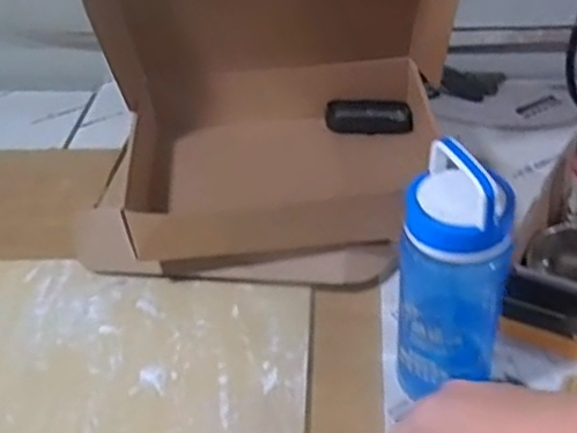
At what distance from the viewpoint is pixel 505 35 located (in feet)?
3.939

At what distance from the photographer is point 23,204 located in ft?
3.531

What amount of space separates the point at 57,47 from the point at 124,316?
0.587m

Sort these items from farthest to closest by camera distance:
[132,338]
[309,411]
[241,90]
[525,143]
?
[525,143] > [241,90] > [132,338] > [309,411]

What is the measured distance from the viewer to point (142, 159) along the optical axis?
0.900 meters

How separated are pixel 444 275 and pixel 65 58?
0.873 metres

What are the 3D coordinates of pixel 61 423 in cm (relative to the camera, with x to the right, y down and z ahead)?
(-23.6, 21.7, 77.0)

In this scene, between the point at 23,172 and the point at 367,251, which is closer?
the point at 367,251

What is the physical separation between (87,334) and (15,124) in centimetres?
54.3

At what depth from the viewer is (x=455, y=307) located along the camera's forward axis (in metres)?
0.670

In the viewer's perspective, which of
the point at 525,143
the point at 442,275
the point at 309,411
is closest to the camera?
the point at 442,275

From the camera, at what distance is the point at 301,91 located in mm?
986

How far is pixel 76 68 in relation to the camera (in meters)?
1.281

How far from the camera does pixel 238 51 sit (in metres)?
0.939

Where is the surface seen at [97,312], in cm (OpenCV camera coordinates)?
(-22.8, 11.6, 88.7)

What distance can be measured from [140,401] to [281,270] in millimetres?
216

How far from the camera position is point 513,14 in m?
1.175

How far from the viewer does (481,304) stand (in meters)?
0.676

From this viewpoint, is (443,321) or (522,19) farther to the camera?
(522,19)

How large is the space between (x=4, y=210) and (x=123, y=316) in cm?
31.8

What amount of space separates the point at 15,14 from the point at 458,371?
3.081 ft

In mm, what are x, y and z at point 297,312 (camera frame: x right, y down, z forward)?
(12, 115, 861)

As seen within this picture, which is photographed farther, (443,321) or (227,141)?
(227,141)
